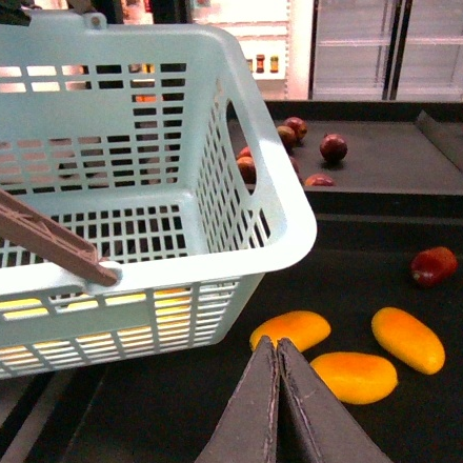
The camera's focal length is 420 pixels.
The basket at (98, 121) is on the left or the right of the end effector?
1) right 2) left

2

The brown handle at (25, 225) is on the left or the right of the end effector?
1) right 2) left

2

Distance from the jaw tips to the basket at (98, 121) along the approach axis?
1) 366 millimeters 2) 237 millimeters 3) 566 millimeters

1

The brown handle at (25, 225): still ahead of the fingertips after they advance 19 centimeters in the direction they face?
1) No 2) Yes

1

